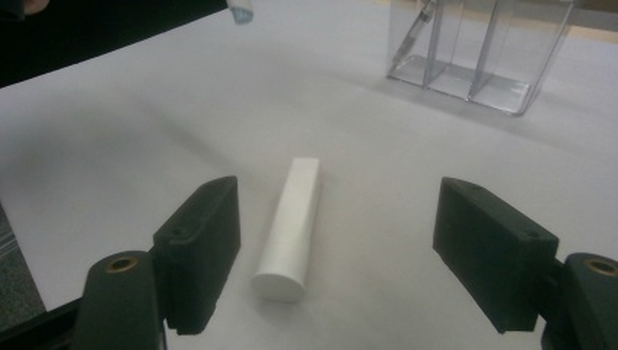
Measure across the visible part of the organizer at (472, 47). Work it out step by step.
Physical span: about 12.6 cm
Edges: (389, 57), (553, 57)
Span in the image = 553 - 389 = 164 px
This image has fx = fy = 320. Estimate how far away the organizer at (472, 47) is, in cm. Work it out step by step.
Distance = focal length * physical span / span in the image = 320 * 12.6 / 164 = 24.6 cm
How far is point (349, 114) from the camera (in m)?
0.275
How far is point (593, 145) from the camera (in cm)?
22.4
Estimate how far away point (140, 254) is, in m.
0.067
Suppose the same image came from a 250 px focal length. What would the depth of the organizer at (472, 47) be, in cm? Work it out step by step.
Distance = focal length * physical span / span in the image = 250 * 12.6 / 164 = 19.2 cm
